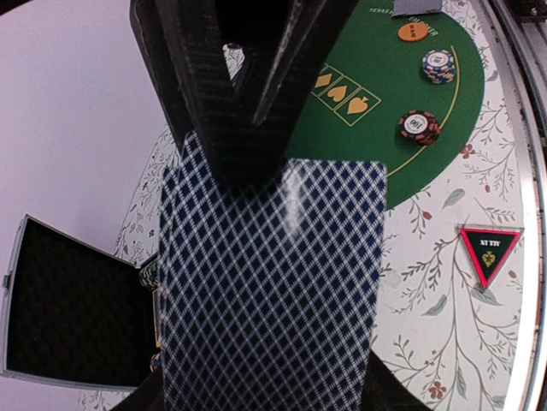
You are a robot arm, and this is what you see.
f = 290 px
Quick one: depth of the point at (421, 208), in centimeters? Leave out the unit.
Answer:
26.6
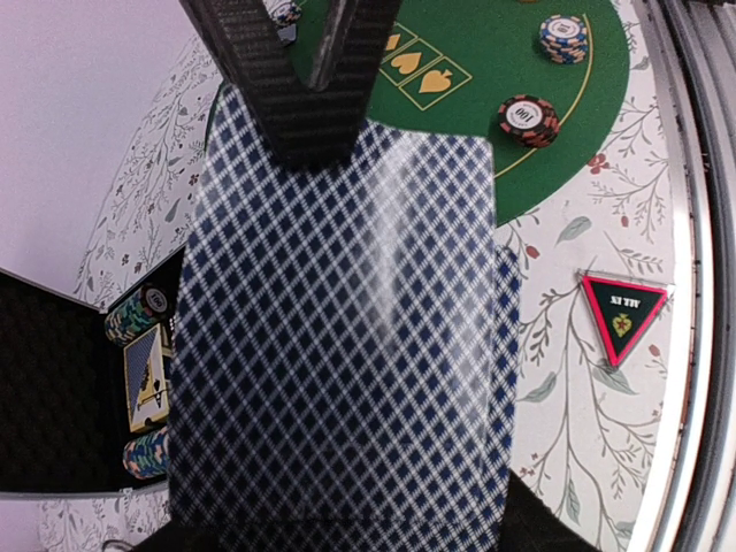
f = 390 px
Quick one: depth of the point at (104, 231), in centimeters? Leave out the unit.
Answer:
49.2
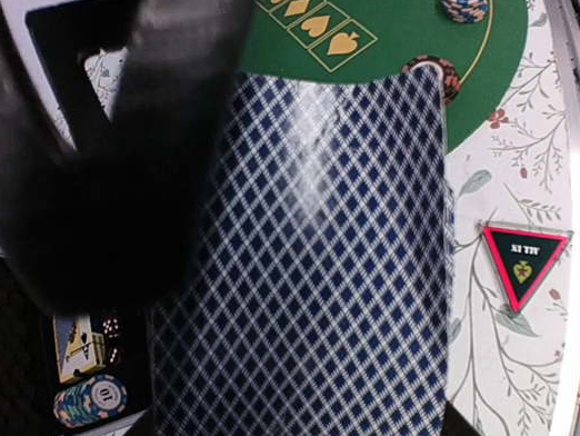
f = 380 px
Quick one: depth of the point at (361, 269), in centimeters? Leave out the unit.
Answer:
6.5
